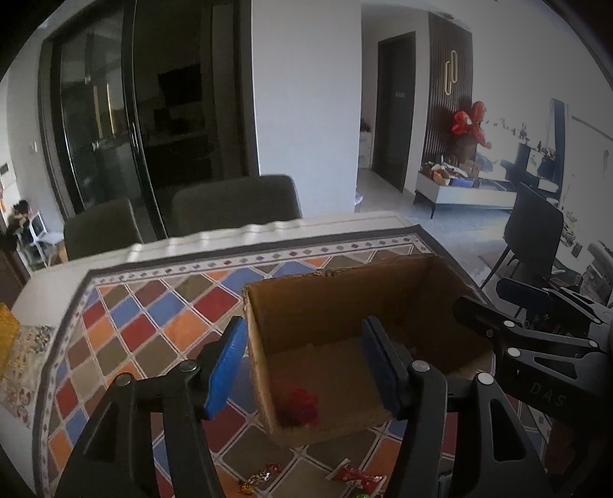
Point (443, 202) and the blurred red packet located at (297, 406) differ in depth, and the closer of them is the blurred red packet located at (297, 406).
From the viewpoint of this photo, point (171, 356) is thirty-two centimetres away.
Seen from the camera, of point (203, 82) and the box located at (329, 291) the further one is point (203, 82).
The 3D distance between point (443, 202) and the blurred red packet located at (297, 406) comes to two hundred forty-three centimetres.
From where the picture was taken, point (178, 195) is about fifty-eight centimetres away.
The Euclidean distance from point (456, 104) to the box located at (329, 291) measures two hundred eighty-one centimetres.
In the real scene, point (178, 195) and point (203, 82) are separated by one hundred seven centimetres, point to point.
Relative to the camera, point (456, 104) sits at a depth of one hundred seventy-three centimetres.
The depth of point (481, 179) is two hundred seventeen centimetres.
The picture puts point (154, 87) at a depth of two hundred six centimetres.
